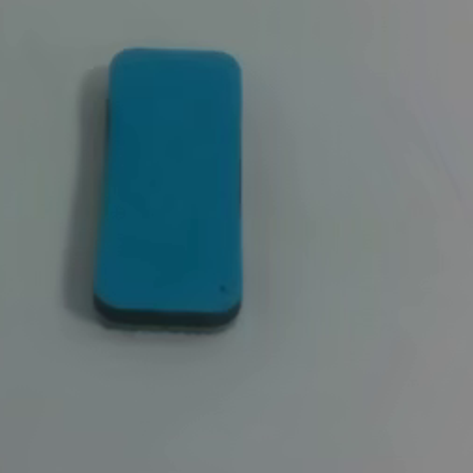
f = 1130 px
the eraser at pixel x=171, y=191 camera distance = 37.3 cm
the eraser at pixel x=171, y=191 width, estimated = 4.6 cm
